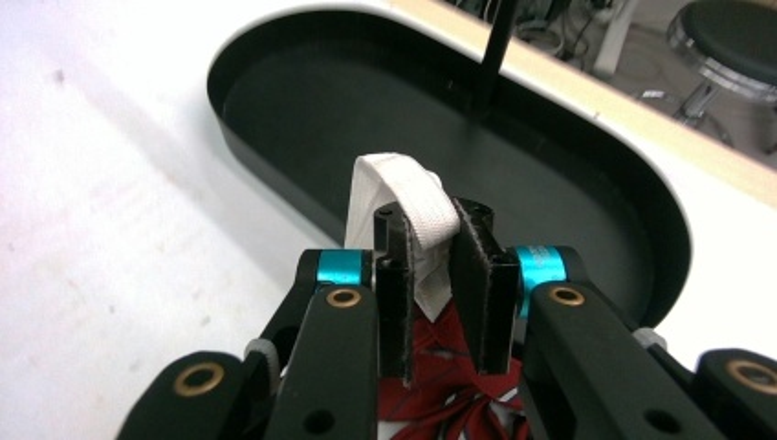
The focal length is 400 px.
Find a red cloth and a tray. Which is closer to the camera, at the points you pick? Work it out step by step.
Red cloth: pixel (449, 376), depth ≈ 16.1 cm
Tray: pixel (385, 101), depth ≈ 28.1 cm
Depths: 16.1 < 28.1
Answer: red cloth
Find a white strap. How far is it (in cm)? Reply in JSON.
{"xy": [416, 215], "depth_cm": 9.2}
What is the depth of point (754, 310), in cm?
20.9
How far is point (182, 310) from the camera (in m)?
0.19
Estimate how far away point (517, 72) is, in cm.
33.4
